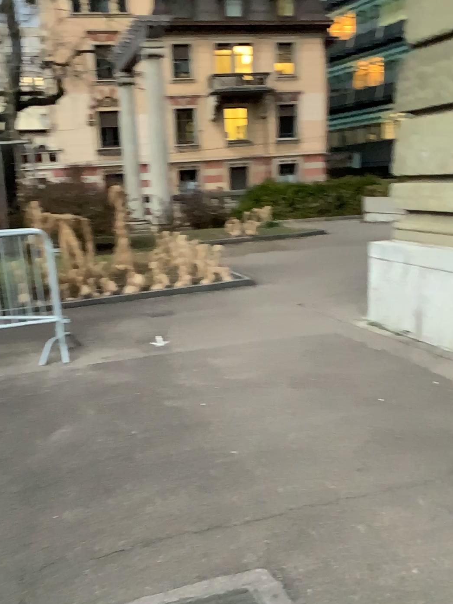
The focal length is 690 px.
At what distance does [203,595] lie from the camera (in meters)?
2.39

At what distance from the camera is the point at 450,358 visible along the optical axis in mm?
4948

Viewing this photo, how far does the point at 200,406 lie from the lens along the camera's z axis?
4.37 m

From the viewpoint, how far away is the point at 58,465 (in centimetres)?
360

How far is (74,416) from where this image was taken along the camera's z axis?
14.3 ft

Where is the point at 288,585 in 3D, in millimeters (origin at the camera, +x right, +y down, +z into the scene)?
(218, 1002, 2415)

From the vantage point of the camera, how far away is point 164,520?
293cm

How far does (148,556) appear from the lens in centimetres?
266

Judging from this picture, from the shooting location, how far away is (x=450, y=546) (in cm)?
258

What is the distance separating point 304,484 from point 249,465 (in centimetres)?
37

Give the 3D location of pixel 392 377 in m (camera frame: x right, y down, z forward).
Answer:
(1.10, 0.51, 4.64)

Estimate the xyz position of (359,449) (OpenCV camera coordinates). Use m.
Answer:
(0.68, 0.75, 3.54)

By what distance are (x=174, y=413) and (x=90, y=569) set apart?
1.74 meters

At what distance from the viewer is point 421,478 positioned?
3.15 meters
